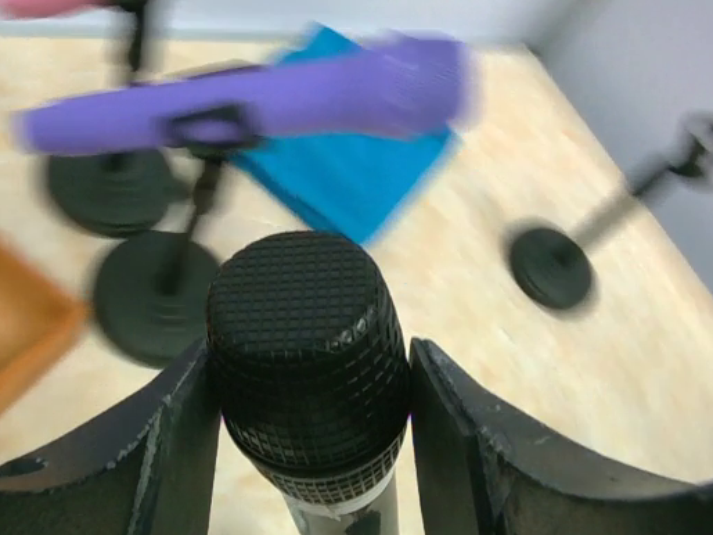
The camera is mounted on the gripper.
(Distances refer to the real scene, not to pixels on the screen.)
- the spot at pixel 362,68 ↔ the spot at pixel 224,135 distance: 2.9 in
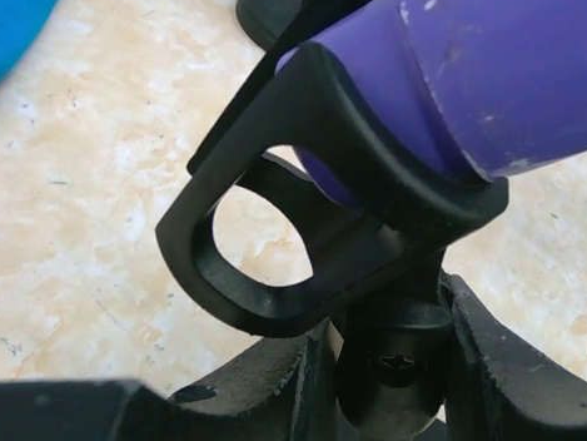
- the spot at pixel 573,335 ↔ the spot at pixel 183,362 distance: 10.4 in
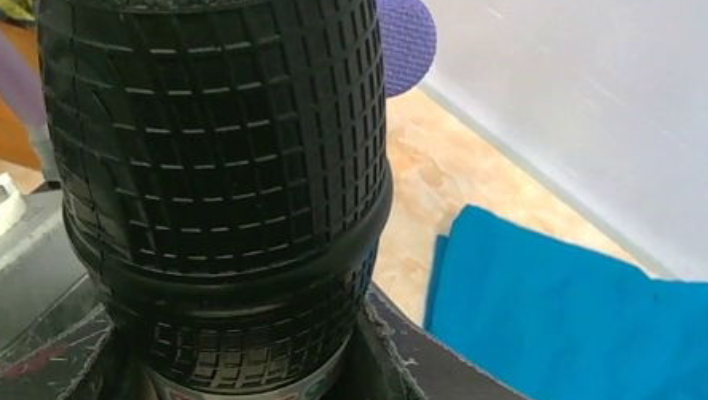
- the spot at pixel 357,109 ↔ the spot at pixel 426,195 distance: 19.3 in
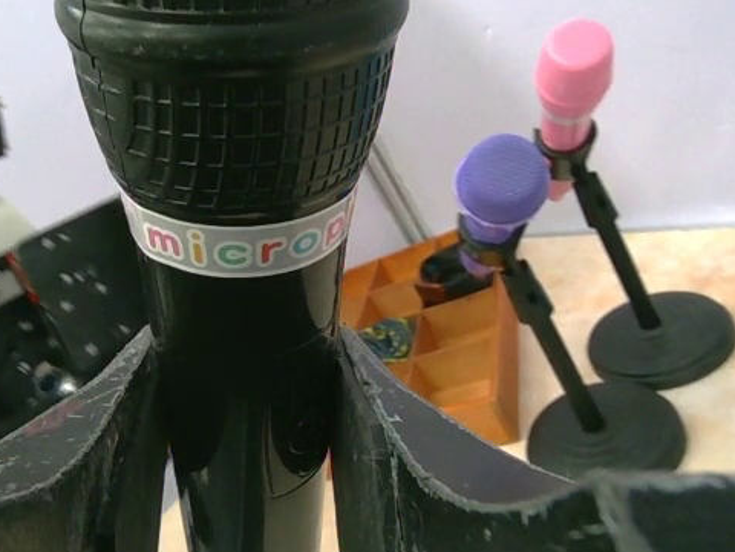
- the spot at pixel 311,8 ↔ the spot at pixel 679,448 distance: 19.5 in
